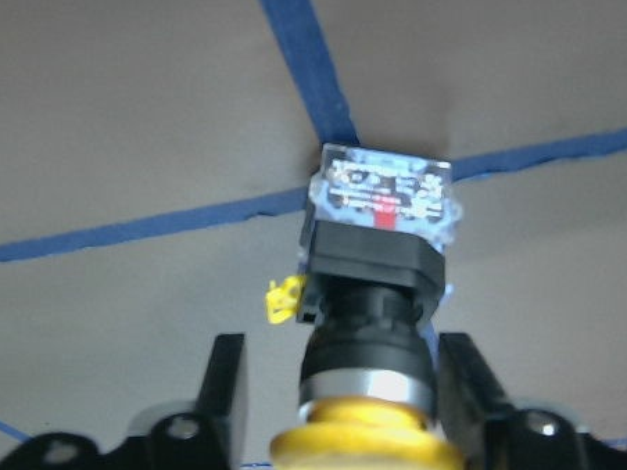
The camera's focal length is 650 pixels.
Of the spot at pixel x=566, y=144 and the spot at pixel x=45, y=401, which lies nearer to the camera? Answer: spot at pixel x=566, y=144
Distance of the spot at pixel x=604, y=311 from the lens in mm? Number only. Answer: 232
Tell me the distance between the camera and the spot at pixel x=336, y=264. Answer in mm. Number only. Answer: 147
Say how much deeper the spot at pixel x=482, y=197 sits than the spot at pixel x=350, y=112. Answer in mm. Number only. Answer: 26
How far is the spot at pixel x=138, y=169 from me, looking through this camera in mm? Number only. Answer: 175
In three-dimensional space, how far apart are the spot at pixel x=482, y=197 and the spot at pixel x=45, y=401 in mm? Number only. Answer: 247
